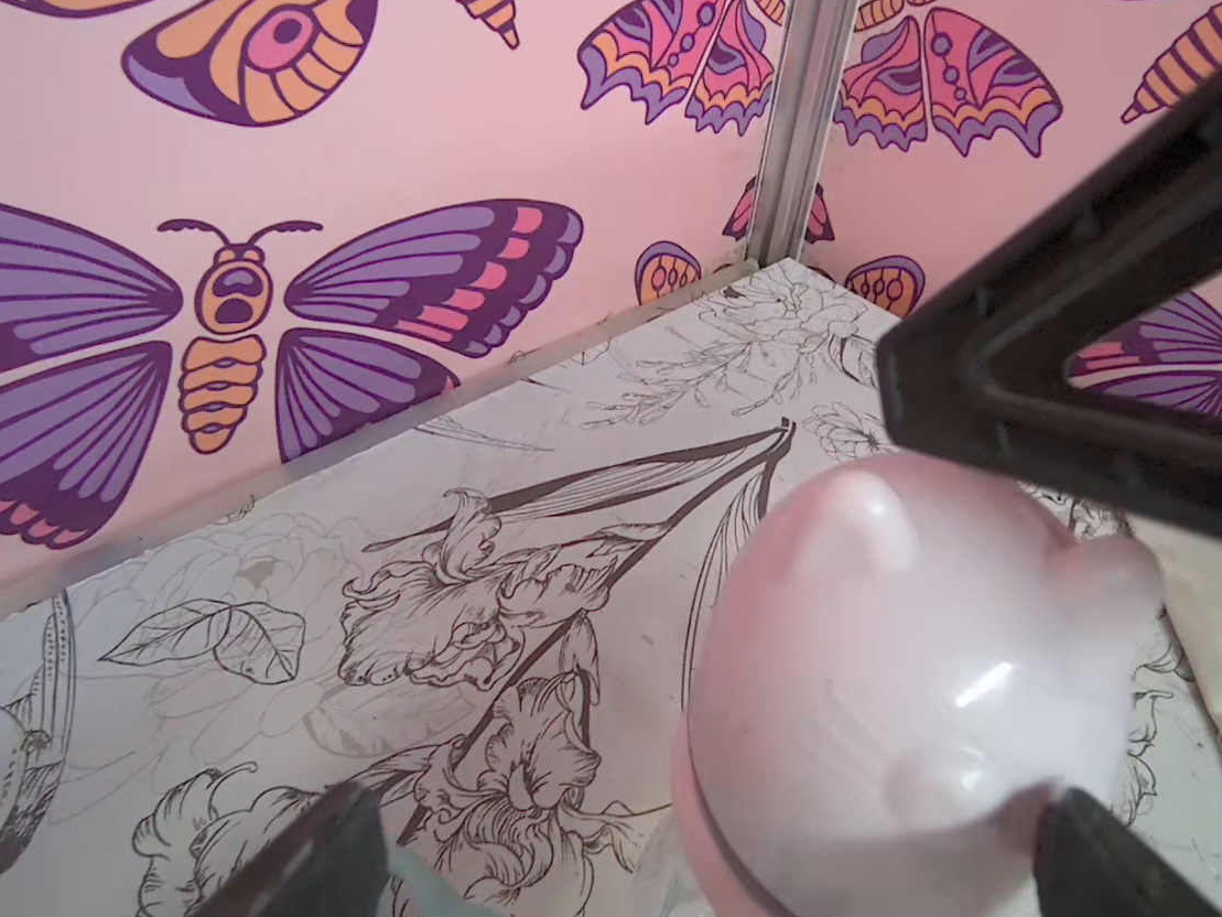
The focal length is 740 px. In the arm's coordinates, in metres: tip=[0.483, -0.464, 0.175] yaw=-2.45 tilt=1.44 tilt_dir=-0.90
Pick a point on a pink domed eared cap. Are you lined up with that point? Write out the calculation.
Pink domed eared cap: pixel (904, 711)
Where the gripper would land if lowered vertically: below the image
Gap right in the image ≈ 0.023 m
Gap up in the image ≈ 0.009 m
Image right, in the arm's axes = (cos(yaw), sin(yaw)) = (cos(-2.45), sin(-2.45)) = (-0.770, -0.638)
Image up, in the arm's axes = (-sin(yaw), cos(yaw)) = (0.638, -0.770)
Move = gap right × image right + gap up × image up = 0.023 × (-0.770, -0.638) + 0.009 × (0.638, -0.770) = (-0.012, -0.022) m
Goal = tip + move = (0.483, -0.464) + (-0.012, -0.022) = (0.471, -0.486) m
Distance to move = √((-0.012)² + (-0.022)²) = 0.025 m
Lined up (within 0.02 m)? 0.025 ≥ 0.02, so no
